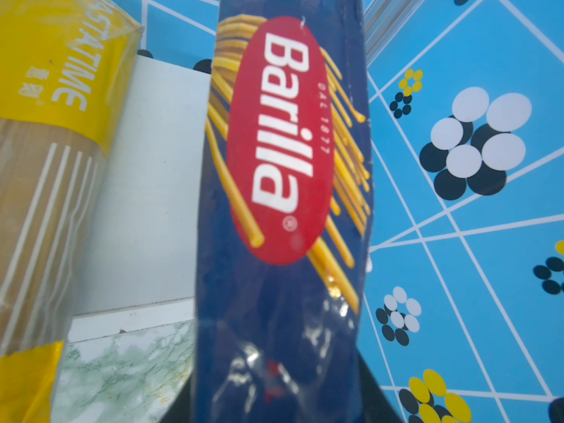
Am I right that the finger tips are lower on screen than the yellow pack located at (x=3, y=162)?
Yes.

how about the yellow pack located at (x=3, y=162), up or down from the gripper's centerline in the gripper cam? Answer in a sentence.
Go up.

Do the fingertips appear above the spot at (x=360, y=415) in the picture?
Yes.

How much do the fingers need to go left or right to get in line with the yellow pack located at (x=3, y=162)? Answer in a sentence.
My estimate is 0.123 m left.

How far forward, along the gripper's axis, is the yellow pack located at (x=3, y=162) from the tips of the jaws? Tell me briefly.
About 0.050 m along the axis.

